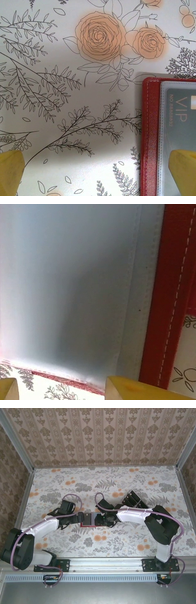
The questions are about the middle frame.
[request] How far away from the viewer does the spot at pixel 47,320 sit, in cm?
[reply] approximately 10.3 cm
[request] How much is the distance from the spot at pixel 1,227 to the spot at pixel 82,341, in cm?
[reply] approximately 5.7 cm
[request] How much is the distance from the spot at pixel 149,308 to the spot at pixel 47,320, in cm?
[reply] approximately 4.1 cm
[request] Estimate the camera's range to the spot at pixel 1,227. Measure in cm.
[reply] approximately 9.5 cm
[request] Let me check the distance from the spot at pixel 96,218 to the spot at pixel 107,359. Measure in cm.
[reply] approximately 5.5 cm
[request] Give me the range from the camera to the spot at pixel 32,246. Measure in cm.
[reply] approximately 9.5 cm
[request] what depth is the spot at pixel 96,218 at
Measure in cm.
[reply] approximately 8.8 cm
